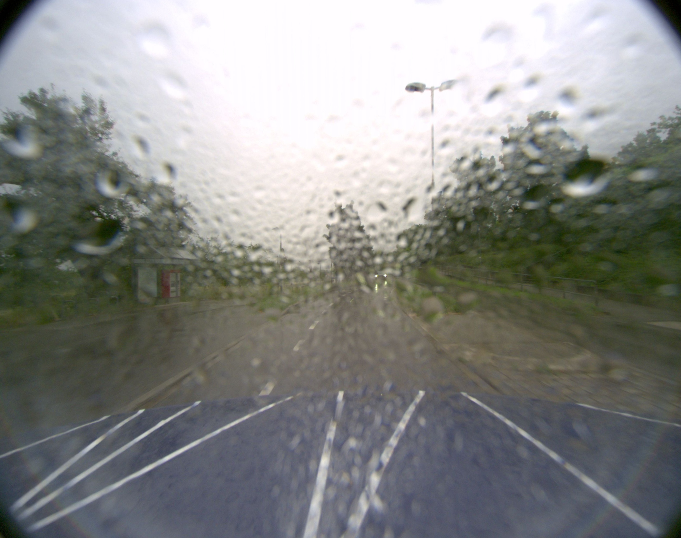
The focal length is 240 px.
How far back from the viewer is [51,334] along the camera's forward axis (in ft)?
22.8

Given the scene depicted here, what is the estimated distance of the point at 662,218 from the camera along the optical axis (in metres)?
9.70

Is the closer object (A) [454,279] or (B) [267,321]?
(B) [267,321]

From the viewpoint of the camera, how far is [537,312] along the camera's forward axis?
33.3 ft

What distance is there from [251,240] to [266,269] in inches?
189

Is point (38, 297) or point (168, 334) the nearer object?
point (168, 334)

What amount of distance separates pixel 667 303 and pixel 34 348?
58.5ft

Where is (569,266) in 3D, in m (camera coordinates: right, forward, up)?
(11.77, 12.38, 0.25)

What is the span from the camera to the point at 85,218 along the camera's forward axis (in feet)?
41.9

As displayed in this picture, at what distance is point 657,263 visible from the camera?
9356mm

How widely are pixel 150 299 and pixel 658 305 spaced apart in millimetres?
20928

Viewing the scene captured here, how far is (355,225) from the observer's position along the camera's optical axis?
3049 cm

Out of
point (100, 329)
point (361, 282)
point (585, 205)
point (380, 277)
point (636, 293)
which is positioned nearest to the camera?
point (100, 329)

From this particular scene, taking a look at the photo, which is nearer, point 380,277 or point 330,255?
point 330,255

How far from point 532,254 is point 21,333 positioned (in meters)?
26.0

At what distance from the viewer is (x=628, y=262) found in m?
10.0

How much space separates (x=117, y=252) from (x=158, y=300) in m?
3.58

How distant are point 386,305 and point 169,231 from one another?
1223cm

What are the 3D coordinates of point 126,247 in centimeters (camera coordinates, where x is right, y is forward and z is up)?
(-1068, 1185, 119)

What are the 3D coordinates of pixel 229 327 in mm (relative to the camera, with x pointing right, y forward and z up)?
(-3350, 7144, -1680)

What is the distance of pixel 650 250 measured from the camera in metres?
10.3

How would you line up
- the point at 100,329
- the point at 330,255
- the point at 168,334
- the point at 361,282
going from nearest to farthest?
the point at 168,334
the point at 100,329
the point at 361,282
the point at 330,255

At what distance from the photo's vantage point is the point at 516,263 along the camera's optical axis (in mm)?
17776
